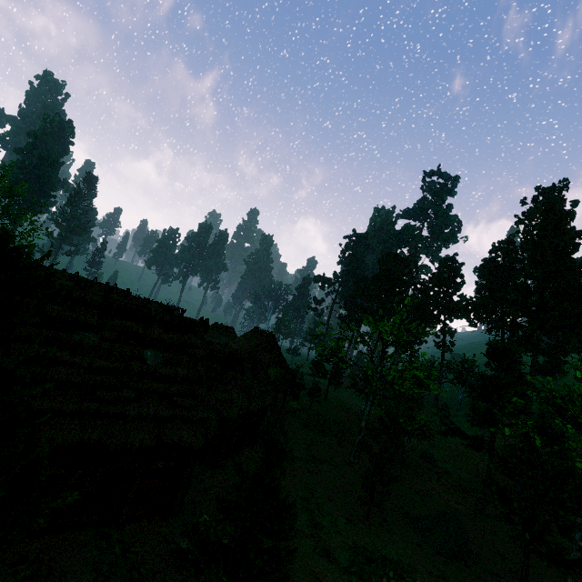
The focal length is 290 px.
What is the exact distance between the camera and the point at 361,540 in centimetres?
1509

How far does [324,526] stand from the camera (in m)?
15.3

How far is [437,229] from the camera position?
75.1 meters

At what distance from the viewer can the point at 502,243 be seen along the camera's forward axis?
5019 cm

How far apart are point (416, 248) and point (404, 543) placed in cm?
7238

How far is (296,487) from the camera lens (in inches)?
725

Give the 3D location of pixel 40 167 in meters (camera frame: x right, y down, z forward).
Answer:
(-63.06, -31.02, 73.25)

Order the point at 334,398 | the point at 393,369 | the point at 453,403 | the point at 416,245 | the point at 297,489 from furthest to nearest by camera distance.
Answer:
the point at 416,245 → the point at 453,403 → the point at 334,398 → the point at 393,369 → the point at 297,489

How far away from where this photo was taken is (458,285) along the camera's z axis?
58.3 meters

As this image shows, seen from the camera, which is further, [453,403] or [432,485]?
[453,403]

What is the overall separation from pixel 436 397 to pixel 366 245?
1491 inches

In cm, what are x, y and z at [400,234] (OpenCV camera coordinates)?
(2747, -1425, 7294)

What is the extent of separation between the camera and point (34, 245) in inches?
207

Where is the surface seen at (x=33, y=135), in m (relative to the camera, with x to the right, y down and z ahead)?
(-68.94, -41.70, 77.81)

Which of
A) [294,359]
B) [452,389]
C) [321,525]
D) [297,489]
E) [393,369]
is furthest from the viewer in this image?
[294,359]

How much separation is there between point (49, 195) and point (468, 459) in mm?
100727

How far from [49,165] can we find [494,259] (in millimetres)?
102882

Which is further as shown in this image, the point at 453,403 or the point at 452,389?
the point at 452,389

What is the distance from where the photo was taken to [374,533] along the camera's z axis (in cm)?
1599

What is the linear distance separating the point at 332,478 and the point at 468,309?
4173 cm

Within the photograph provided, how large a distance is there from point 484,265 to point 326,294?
38.0 meters

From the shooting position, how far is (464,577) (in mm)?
14633
